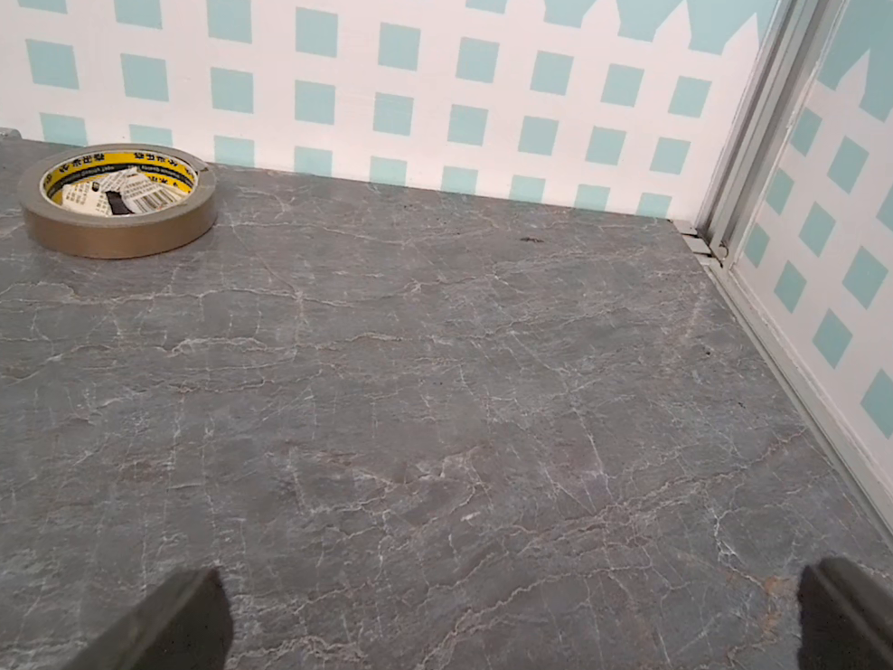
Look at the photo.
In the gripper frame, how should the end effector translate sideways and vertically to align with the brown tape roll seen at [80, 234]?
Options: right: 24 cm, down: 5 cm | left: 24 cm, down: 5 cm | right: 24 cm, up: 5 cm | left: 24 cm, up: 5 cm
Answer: left: 24 cm, down: 5 cm
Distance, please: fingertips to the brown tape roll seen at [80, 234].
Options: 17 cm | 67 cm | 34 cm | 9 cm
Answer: 34 cm
